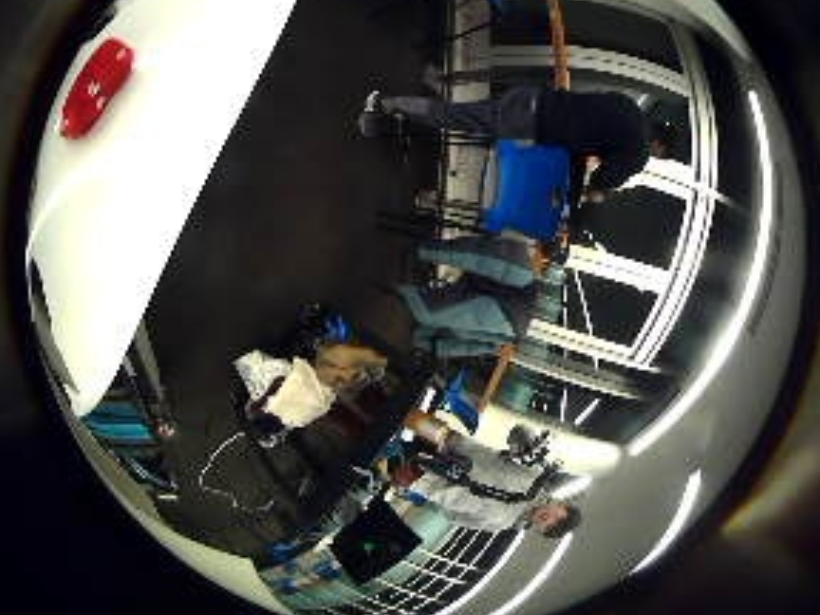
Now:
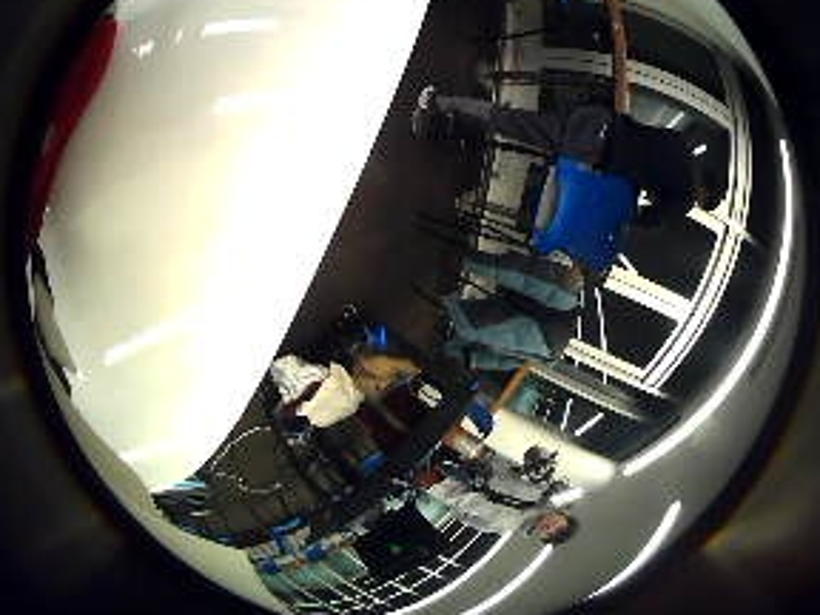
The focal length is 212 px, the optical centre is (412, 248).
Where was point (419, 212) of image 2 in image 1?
[377, 210]
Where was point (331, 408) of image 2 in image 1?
[300, 404]
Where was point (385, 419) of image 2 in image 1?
[359, 418]
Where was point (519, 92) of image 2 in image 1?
[471, 90]
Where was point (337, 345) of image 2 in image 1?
[302, 341]
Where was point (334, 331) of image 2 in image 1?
[301, 331]
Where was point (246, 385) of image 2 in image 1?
[157, 261]
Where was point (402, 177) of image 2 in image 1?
[355, 178]
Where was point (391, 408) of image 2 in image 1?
[367, 408]
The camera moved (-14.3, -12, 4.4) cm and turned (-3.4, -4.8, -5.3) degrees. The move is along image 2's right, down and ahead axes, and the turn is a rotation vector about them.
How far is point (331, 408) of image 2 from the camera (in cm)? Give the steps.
Match in image 1: (300, 404)
Lens distortion: too large to triangulate
Depth by eye ≈ 85.0 cm
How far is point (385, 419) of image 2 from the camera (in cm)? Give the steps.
Match in image 1: (359, 418)
Lens distortion: too large to triangulate
Depth by eye ≈ 111.1 cm
